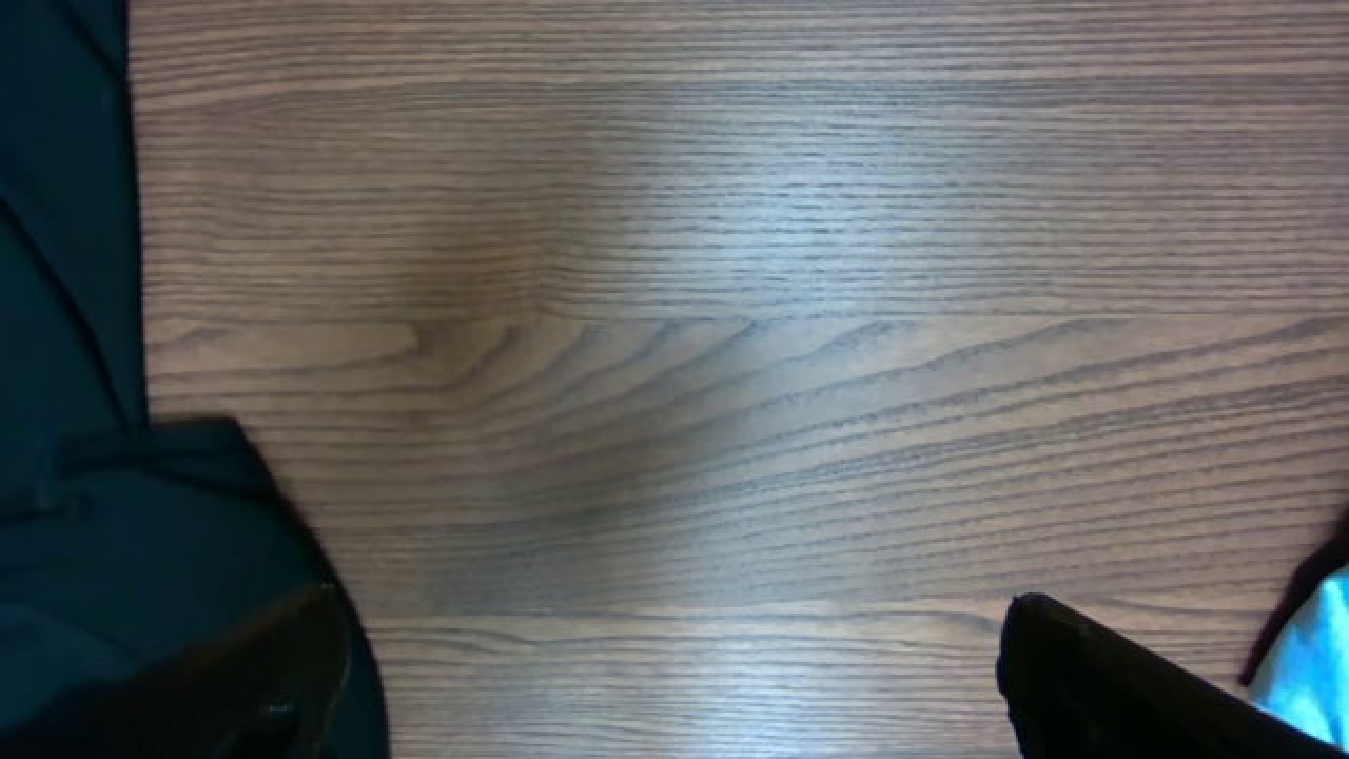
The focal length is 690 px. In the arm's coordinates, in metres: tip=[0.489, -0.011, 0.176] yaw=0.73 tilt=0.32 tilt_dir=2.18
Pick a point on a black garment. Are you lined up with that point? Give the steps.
Black garment: at (157, 545)
Spot straight below the gripper: (658, 403)
Gap right in the image ≈ -0.195 m
Gap up in the image ≈ -0.055 m
Image right, in the arm's axes = (cos(yaw), sin(yaw)) = (cos(0.73), sin(0.73)) = (0.745, 0.667)
Image up, in the arm's axes = (-sin(yaw), cos(yaw)) = (-0.667, 0.745)
Move = gap right * image right + gap up * image up = -0.195 * (0.745, 0.667) + (-0.055) * (-0.667, 0.745) = (-0.109, -0.171) m
Target = tip + move = (0.489, -0.011) + (-0.109, -0.171) = (0.380, -0.182) m
Length of the move = sqrt((-0.109)^2 + (-0.171)^2) = 0.203 m
Lined up (within 0.02 m)? 0.203 >= 0.02, so no
